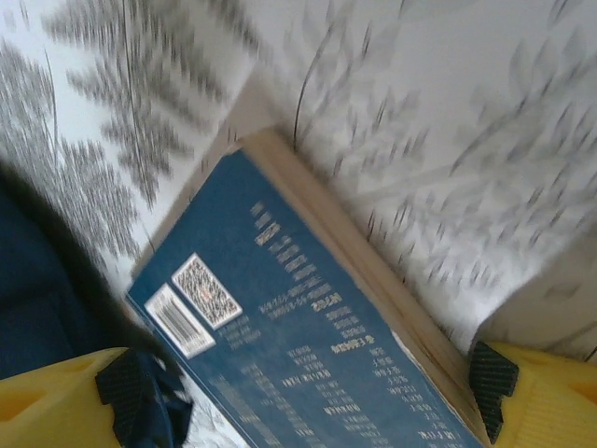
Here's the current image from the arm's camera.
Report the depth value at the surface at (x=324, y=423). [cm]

about 12.3 cm

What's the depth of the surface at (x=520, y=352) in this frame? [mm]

about 82 mm

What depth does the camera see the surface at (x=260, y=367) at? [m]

about 0.128 m

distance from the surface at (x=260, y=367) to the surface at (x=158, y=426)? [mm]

about 109 mm

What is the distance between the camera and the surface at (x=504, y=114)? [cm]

about 6.7 cm

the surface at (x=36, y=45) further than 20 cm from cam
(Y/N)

N

